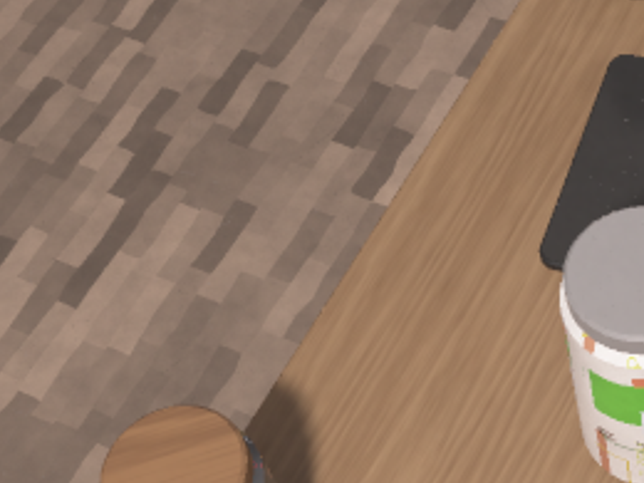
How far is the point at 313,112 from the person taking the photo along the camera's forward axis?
1890 mm

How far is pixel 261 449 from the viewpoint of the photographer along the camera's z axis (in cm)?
85.8

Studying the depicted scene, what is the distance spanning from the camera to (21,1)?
2.100 m

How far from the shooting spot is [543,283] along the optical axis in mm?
878

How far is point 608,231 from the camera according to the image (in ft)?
2.328
